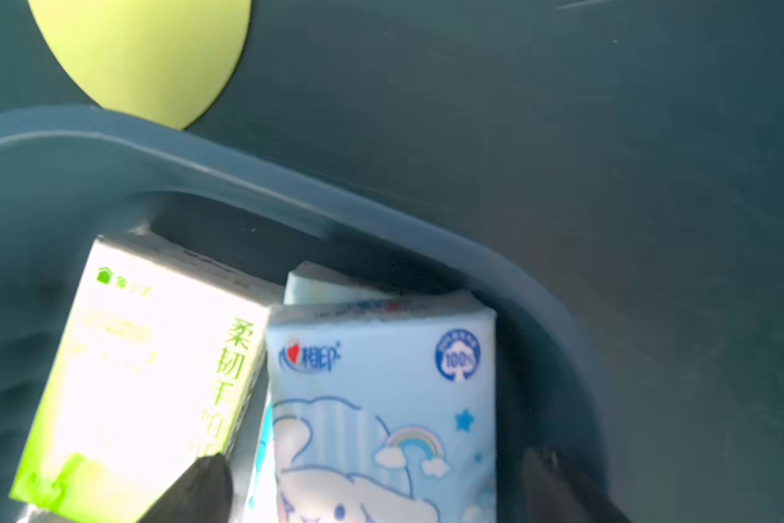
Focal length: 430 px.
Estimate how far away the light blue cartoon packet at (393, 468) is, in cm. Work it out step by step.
Real span ≈ 5.0 cm
Edges: (276, 470), (494, 467)
Span in the image = sqrt((494 - 276)^2 + (470 - 467)^2) = 218 px
Depth = focal length * real span / span in the image = 430 * 5.0 / 218 = 9.9 cm
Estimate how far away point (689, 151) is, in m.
0.152
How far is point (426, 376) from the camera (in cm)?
9.6
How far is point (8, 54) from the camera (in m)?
0.143
